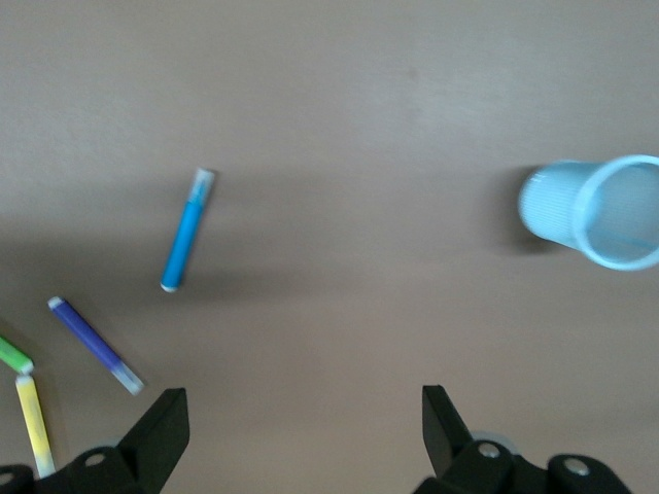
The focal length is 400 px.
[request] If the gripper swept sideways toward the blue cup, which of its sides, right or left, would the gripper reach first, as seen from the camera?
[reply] Left.
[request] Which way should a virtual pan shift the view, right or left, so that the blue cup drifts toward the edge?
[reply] Left.
